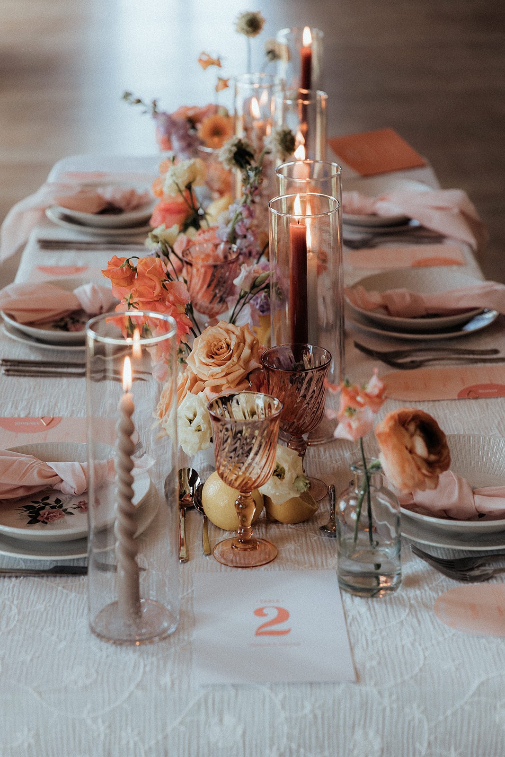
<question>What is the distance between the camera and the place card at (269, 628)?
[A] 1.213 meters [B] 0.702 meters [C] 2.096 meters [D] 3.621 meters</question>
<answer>A</answer>
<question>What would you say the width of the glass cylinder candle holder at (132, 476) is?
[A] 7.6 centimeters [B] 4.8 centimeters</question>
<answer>A</answer>
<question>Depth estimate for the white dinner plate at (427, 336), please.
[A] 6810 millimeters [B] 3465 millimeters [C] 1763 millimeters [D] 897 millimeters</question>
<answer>C</answer>
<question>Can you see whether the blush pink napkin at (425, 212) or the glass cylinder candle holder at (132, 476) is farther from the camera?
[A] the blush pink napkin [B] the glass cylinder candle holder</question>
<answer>A</answer>
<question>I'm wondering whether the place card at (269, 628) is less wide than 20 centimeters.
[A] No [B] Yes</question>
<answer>B</answer>
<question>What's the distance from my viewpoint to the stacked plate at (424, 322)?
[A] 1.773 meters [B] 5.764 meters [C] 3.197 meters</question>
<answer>A</answer>
